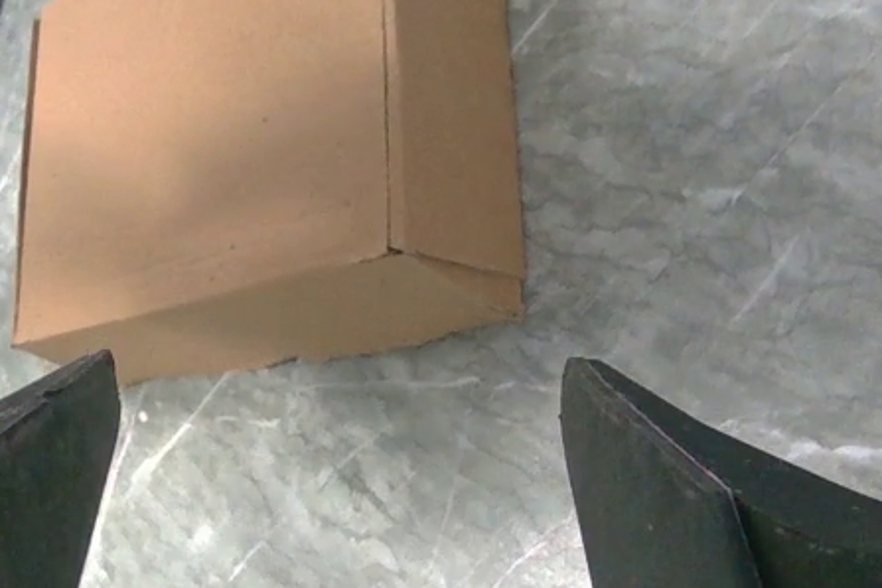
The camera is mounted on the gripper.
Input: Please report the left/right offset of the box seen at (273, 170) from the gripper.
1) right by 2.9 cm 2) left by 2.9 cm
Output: 2) left by 2.9 cm
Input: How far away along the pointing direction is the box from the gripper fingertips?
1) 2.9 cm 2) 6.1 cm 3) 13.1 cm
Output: 3) 13.1 cm
